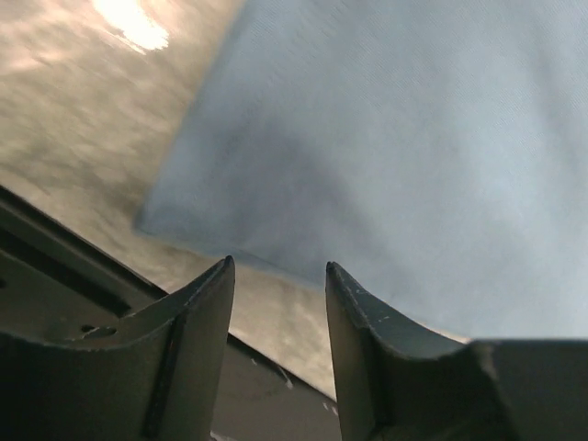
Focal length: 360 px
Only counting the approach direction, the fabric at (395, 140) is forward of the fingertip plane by 1.4 inches.
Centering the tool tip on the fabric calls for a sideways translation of 1.8 inches to the right.
